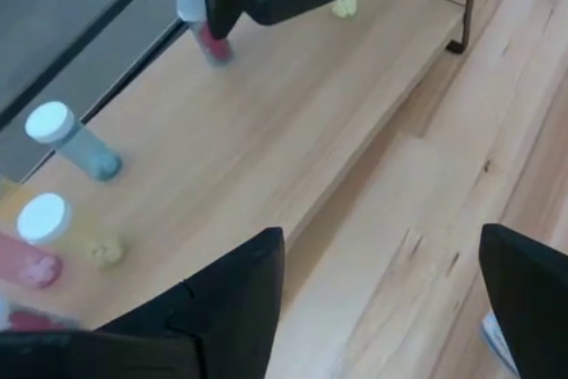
gap fingertips the small white-capped bottle @ (53, 126) ... 24.0 centimetres
